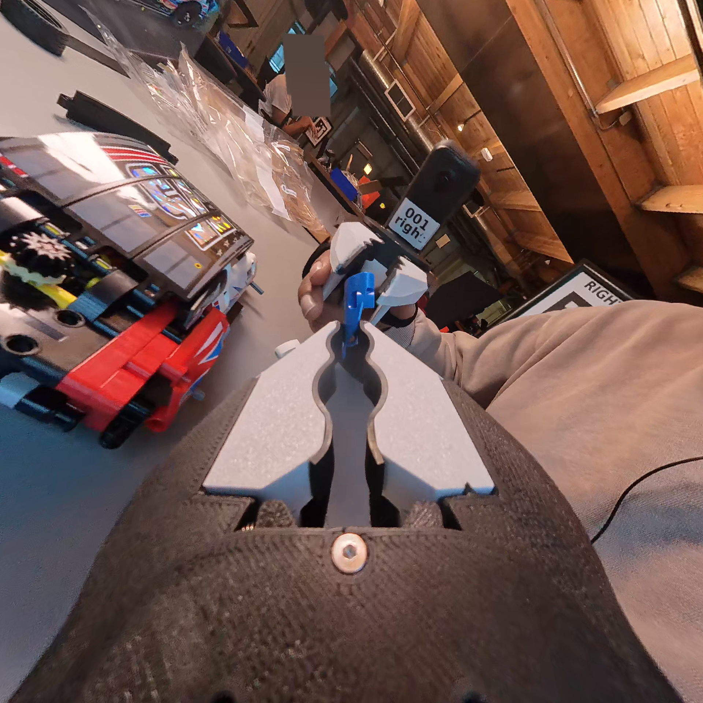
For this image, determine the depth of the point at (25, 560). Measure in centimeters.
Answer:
Its depth is about 8.7cm.
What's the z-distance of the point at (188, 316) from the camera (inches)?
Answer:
I'd estimate 4.7in.
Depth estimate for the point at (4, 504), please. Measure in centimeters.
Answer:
Close to 9.1cm.
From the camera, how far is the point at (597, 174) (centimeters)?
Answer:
332.5cm.
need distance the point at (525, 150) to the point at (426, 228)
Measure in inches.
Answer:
Roughly 187.0in.
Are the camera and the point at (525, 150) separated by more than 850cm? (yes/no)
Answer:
No.
